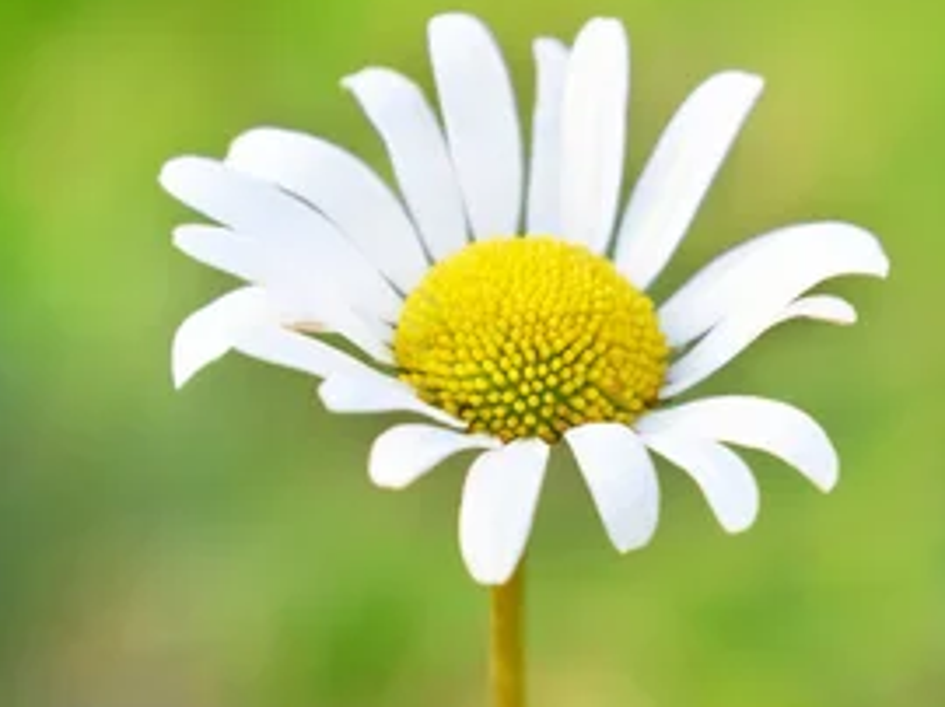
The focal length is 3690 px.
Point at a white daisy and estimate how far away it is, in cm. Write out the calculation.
Pixel: (512, 288)
Endpoints: (162, 183), (848, 323)
Apparent span = √((848 - 162)² + (323 - 183)²) = 700 px
Actual span ≈ 4.3 cm
Depth = focal length × actual span / apparent span = 3690 × 4.3 / 700 = 22.7 cm
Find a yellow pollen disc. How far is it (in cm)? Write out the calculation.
Pixel: (530, 341)
Endpoints: (400, 323), (666, 355)
Apparent span = √((666 - 400)² + (355 - 323)²) = 268 px
Actual span ≈ 1.6 cm
Depth = focal length × actual span / apparent span = 3690 × 1.6 / 268 = 22.0 cm
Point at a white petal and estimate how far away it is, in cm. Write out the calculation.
Pixel: (281, 232)
Endpoints: (169, 162), (397, 306)
Apparent span = √((397 - 169)² + (306 - 162)²) = 270 px
Actual span ≈ 1.6 cm
Depth = focal length × actual span / apparent span = 3690 × 1.6 / 270 = 21.9 cm
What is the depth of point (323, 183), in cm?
22.5
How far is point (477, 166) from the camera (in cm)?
23.6
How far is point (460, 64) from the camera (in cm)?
23.6
